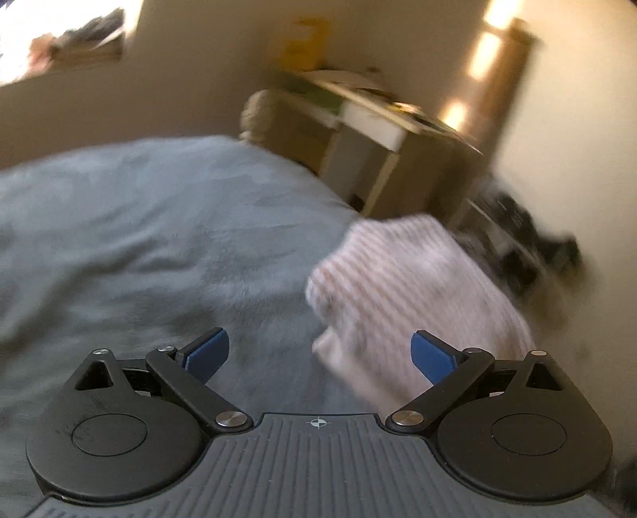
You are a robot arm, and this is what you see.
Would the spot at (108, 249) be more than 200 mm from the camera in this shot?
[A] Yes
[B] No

A

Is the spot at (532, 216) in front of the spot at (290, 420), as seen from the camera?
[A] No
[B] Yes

A

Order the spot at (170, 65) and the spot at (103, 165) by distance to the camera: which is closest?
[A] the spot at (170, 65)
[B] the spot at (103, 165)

B

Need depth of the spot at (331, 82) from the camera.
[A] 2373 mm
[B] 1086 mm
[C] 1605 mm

B

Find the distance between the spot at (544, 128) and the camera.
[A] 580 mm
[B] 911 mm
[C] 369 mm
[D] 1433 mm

B

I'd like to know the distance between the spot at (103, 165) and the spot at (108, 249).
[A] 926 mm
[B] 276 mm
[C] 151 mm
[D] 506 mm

B

